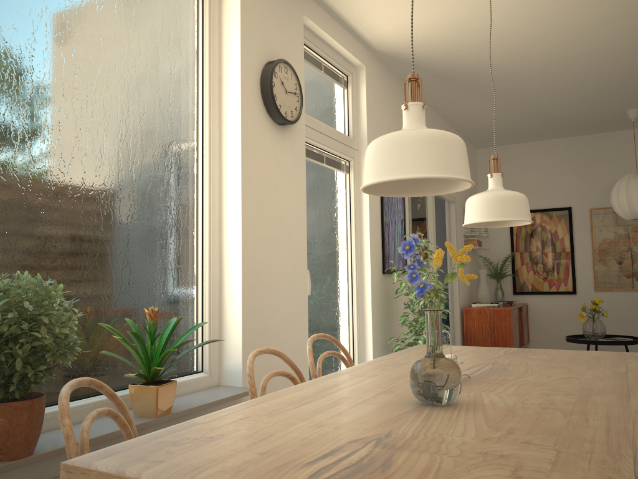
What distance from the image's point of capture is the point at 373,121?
4.47m

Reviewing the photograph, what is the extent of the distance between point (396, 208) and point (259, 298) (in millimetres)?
2182

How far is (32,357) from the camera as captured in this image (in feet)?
5.51

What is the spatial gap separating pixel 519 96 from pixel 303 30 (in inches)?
119

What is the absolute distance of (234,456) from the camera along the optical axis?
35.1 inches

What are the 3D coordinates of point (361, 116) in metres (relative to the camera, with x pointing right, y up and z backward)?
(0.33, 0.94, -4.37)

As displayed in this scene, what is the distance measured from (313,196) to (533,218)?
4.67 m

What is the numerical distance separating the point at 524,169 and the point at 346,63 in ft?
13.7

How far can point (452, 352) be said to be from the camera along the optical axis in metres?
2.14

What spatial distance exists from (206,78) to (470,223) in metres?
1.69

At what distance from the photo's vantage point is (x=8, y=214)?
6.29ft

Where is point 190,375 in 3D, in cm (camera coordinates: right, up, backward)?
(-62, -67, -266)

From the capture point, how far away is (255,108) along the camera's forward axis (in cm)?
299

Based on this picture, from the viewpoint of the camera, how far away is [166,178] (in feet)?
8.55

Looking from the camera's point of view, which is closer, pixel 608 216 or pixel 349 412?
pixel 349 412

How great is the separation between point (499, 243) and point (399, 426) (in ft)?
22.8

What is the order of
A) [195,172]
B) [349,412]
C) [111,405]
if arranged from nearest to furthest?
[349,412], [111,405], [195,172]

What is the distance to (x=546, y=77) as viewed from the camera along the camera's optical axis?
16.8ft

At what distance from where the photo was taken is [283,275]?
124 inches

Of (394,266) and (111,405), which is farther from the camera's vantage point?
(394,266)

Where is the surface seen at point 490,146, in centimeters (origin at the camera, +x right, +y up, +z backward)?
(239, 124, -773)

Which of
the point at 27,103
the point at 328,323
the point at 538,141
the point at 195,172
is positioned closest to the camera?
the point at 27,103

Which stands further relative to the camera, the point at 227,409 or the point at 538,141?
the point at 538,141
